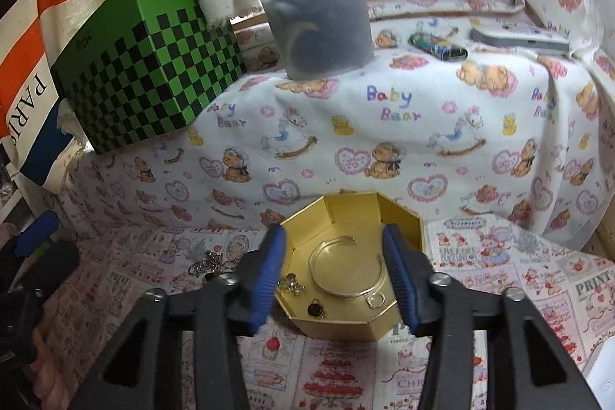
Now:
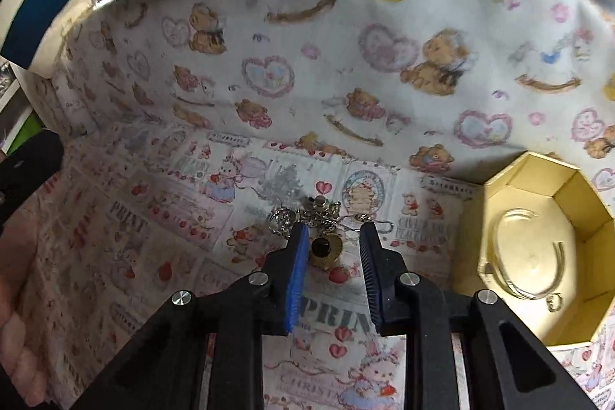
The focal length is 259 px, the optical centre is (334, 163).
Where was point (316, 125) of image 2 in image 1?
[210, 214]
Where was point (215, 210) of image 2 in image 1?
[165, 268]
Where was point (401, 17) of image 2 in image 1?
[206, 151]
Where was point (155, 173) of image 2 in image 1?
[135, 254]
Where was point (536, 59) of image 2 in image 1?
[275, 141]
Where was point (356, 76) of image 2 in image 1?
[209, 183]
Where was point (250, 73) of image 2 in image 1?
[169, 190]
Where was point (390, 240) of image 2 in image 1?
hidden
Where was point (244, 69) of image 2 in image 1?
[166, 188]
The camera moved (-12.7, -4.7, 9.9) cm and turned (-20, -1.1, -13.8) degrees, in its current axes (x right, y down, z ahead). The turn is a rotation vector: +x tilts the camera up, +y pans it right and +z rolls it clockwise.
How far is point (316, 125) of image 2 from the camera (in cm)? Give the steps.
In image 1: (210, 214)
Lens distortion: too large to triangulate
Depth: about 17.2 cm
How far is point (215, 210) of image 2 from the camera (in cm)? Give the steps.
In image 1: (165, 268)
Lens distortion: too large to triangulate
Depth: about 16.2 cm
